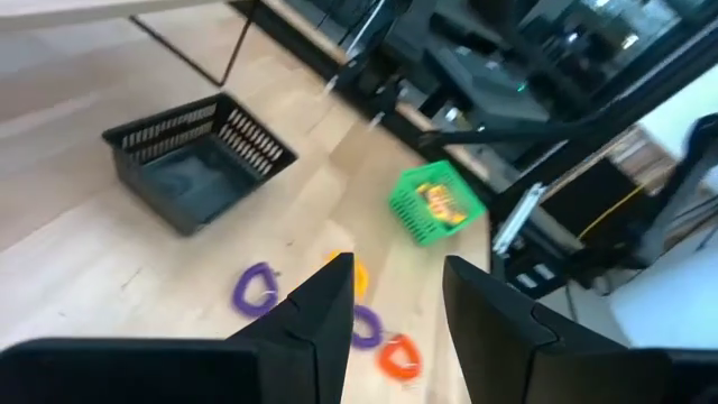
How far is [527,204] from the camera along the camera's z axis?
0.68m

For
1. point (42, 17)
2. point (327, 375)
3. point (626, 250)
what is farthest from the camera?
point (626, 250)

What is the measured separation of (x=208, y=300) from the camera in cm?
31.7

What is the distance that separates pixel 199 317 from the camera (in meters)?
0.30

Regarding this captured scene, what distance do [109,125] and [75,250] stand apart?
147 mm

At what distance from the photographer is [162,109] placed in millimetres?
417

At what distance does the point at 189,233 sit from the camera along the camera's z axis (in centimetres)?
33.7

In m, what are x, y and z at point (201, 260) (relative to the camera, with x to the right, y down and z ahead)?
(-0.149, 0.051, 0.335)

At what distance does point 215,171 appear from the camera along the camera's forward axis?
0.41 meters

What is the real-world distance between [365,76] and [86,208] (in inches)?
19.63

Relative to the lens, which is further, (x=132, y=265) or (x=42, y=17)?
(x=132, y=265)

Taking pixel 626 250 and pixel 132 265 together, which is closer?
pixel 132 265

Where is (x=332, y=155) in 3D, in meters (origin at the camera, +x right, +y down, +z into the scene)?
(-0.046, -0.079, 0.565)

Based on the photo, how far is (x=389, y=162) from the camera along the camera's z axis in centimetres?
65.9

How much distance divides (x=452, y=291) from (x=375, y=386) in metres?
0.31

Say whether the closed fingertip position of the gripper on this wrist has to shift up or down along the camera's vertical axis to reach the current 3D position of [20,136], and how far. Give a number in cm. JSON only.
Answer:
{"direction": "up", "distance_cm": 7.9}

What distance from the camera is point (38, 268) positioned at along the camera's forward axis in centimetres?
25.8

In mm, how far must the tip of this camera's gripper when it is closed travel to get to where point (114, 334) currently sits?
255

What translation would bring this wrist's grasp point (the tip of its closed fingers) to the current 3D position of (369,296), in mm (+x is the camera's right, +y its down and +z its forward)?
(-1, 88, 322)

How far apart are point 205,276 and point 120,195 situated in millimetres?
106

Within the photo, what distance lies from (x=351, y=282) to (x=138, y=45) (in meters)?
0.52

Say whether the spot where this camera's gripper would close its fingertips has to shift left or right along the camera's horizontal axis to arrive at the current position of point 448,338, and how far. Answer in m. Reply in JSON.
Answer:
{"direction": "right", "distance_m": 0.100}

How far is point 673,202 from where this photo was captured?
682 millimetres

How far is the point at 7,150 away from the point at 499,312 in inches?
15.45

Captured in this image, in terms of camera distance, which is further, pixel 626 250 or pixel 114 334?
pixel 626 250

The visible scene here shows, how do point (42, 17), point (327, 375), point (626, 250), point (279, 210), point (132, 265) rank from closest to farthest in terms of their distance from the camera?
point (327, 375), point (42, 17), point (132, 265), point (279, 210), point (626, 250)

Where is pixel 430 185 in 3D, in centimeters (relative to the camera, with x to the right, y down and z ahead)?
(11.5, -3.5, 61.7)
